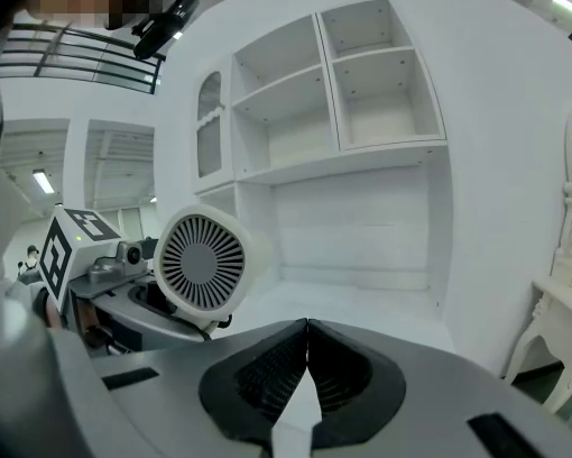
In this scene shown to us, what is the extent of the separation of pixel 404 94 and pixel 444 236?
576 millimetres

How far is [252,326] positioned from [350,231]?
52.9 centimetres

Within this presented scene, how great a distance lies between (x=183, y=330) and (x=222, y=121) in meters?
0.768

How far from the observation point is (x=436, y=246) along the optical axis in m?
0.432

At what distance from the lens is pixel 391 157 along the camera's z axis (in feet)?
1.460

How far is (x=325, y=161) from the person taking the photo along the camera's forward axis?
1.584ft

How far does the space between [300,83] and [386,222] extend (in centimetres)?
62.1

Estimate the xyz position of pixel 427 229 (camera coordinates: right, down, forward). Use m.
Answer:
(0.544, -0.005, 0.520)

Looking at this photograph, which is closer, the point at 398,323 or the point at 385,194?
the point at 398,323

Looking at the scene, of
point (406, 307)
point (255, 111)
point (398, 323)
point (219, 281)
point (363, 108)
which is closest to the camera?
point (219, 281)

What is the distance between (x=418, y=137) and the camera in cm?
32.6

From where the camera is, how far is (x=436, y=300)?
1.288 ft

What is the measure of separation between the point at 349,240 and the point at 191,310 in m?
0.682

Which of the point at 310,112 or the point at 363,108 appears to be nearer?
the point at 363,108

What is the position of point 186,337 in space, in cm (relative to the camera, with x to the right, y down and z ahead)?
(-7.4, 7.6, 10.2)

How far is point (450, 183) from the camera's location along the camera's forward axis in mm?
310

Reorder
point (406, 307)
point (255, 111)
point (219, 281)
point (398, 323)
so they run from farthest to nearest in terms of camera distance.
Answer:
point (255, 111)
point (406, 307)
point (398, 323)
point (219, 281)

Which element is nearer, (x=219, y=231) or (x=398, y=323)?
(x=219, y=231)

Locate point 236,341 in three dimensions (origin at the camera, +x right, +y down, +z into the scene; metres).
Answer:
(-0.024, 0.051, 0.068)

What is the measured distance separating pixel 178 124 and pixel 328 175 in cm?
148.8

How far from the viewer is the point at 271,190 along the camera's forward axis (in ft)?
2.749

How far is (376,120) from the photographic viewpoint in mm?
562

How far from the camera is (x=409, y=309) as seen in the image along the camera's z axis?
0.445 meters
